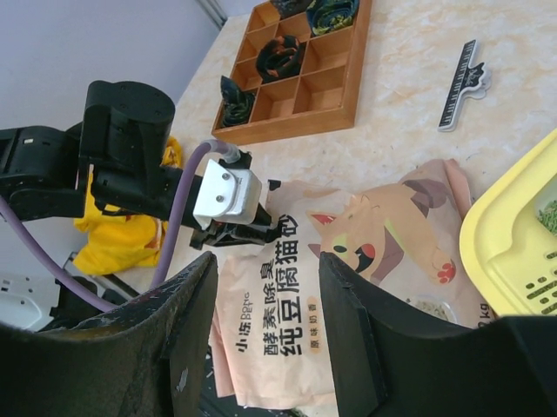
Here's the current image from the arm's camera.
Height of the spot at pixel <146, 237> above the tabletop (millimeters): 38
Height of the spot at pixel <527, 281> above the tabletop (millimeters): 92
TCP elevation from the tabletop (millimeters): 287
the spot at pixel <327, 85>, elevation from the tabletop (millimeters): 17
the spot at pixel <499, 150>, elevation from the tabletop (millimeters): 0
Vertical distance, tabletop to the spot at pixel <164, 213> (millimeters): 205
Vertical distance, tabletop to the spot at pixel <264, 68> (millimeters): 69
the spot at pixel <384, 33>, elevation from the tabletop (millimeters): 0
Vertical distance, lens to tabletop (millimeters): 406
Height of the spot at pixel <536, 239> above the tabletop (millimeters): 88
